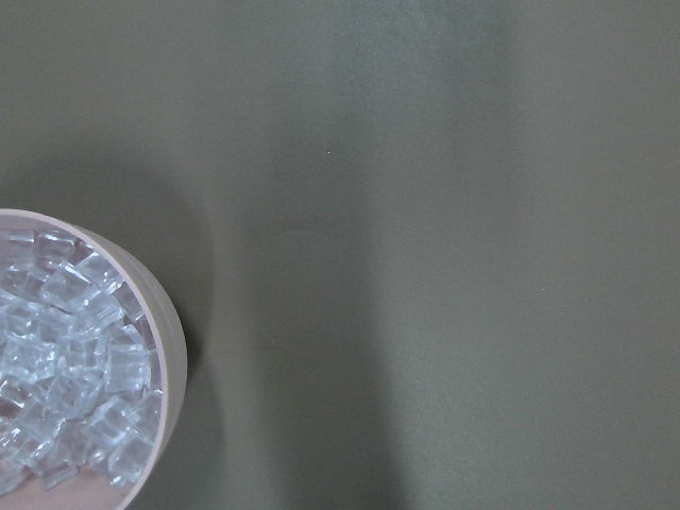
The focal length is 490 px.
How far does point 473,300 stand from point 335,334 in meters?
0.10

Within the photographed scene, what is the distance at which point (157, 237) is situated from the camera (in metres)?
0.37

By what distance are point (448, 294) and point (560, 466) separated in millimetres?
142

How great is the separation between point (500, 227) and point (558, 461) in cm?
16.7

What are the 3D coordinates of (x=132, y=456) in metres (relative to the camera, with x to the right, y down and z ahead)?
(-0.130, 0.126, 0.305)

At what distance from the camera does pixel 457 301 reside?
0.34 m

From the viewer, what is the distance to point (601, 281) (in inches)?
13.06

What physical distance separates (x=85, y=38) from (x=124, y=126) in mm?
74

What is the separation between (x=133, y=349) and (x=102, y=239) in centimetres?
7.4

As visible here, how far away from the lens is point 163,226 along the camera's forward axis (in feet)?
1.21

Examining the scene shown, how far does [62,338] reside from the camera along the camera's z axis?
318mm

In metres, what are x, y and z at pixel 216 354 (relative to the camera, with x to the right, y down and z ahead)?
(-0.094, 0.076, 0.369)

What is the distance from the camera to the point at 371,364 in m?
0.35

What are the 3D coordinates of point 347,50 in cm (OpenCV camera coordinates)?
(0.5, -14.3, 34.7)

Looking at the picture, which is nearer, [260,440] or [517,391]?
[517,391]

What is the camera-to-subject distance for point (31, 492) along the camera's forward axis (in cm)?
33.2

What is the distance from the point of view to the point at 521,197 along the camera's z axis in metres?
0.34

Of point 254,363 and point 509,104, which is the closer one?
point 509,104

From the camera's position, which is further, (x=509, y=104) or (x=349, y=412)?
(x=349, y=412)

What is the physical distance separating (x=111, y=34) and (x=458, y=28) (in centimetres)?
25.6

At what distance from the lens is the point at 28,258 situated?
32.2 centimetres
